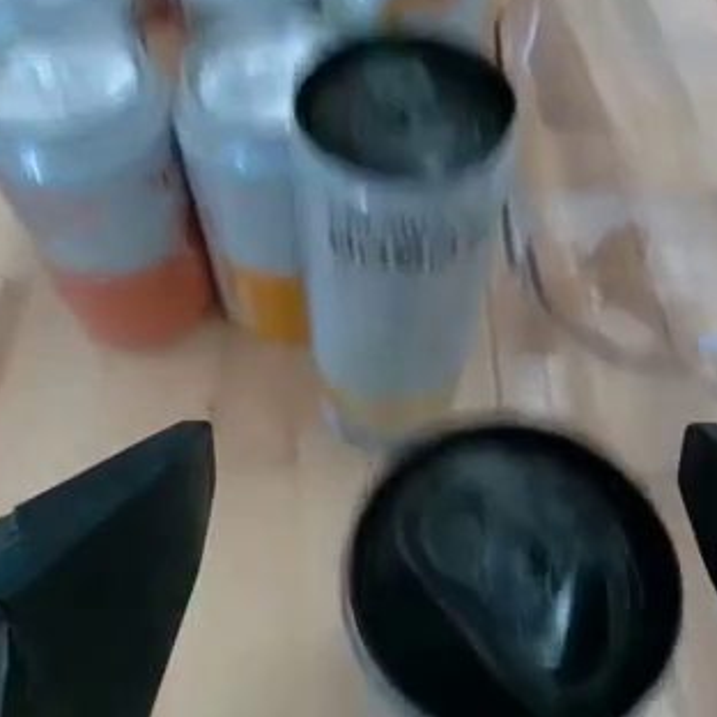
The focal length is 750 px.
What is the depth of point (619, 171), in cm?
37.2
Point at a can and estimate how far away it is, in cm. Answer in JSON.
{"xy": [405, 102], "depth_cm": 17.6}
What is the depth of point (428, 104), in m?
0.17
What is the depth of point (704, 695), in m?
0.25
